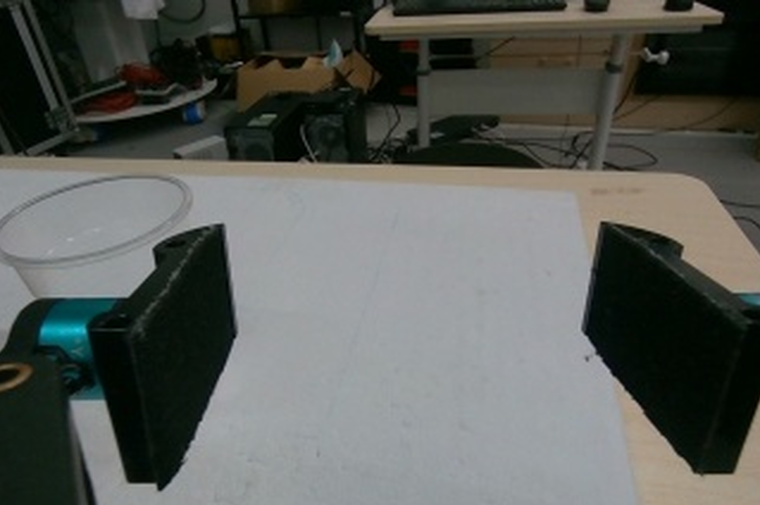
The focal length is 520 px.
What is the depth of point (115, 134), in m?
2.687
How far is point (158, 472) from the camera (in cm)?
7.9
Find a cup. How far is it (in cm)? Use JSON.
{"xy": [77, 237], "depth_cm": 21.4}
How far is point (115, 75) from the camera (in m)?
2.696
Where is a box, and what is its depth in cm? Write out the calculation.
Location: (275, 72)
Opposite edges: (239, 85), (368, 63)
Apparent size = √((368 - 239)² + (85 - 63)²) = 131 px
True size ≈ 67.6 cm
Distance from the camera = focal length · true size / apparent size = 520 · 67.6 / 131 = 268.3 cm
